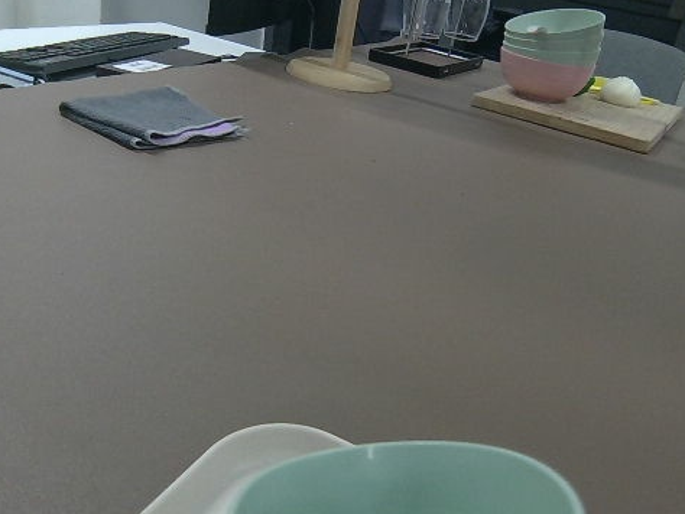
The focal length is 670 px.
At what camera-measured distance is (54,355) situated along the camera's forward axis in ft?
1.009

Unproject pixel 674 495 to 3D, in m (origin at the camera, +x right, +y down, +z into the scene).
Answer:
(0.141, 0.102, 0.283)

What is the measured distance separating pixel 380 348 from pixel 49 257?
195 mm

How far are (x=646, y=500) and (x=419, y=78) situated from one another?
84.9 cm

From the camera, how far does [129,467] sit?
0.838 feet

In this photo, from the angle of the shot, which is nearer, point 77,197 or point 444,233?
point 77,197

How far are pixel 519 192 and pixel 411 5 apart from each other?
0.650 metres

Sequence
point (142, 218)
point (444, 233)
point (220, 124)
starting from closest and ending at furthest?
point (142, 218) → point (444, 233) → point (220, 124)

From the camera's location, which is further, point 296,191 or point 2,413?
point 296,191

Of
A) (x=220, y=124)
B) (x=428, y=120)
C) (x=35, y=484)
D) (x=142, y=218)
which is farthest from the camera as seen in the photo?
(x=428, y=120)

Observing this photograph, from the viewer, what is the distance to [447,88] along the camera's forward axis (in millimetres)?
1000

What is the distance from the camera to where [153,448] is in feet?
0.872

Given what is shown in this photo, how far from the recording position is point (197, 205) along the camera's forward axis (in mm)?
482

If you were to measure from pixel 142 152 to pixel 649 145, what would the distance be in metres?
0.604

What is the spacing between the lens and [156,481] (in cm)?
25.1

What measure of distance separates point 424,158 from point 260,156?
0.169m

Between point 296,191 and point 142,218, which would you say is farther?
point 296,191

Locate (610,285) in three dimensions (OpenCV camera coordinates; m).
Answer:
(0.186, 0.020, 0.465)

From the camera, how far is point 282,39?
1.185 m

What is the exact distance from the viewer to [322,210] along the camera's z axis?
50.8 cm

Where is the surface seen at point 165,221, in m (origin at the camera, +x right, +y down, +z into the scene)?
(-0.118, -0.024, 0.450)

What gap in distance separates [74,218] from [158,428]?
20.8cm

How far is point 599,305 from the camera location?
43.3 centimetres
